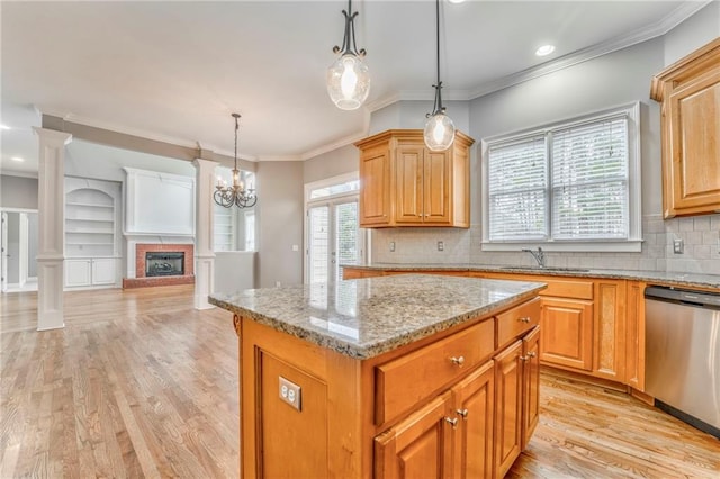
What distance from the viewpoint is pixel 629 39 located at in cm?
279

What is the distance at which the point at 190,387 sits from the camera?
2479 mm

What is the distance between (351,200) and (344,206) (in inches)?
7.7

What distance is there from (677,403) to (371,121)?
385 centimetres

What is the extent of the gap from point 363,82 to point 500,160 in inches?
97.5

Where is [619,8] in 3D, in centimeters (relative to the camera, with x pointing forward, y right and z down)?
(250, 205, -183)

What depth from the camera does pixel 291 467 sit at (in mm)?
946

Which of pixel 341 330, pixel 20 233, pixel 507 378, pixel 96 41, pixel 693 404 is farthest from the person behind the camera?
pixel 20 233

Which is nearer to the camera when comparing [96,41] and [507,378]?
[507,378]

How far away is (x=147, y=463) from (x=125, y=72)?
366cm

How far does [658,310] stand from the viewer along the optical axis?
2.16 metres

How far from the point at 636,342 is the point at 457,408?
2146mm

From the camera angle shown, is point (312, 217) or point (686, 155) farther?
point (312, 217)

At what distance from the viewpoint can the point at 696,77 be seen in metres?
2.21

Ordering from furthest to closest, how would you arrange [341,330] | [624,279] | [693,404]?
[624,279] > [693,404] > [341,330]

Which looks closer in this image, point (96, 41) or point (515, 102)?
point (96, 41)

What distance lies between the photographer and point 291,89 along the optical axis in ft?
12.2

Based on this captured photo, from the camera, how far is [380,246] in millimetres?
4160

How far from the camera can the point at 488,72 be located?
3.38 metres

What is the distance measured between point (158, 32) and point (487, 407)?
3.65 m

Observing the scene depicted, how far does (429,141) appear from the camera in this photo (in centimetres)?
228

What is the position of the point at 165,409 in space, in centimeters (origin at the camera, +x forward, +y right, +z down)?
(214, -132, 116)

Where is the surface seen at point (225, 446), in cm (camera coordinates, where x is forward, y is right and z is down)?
(177, -75, 116)
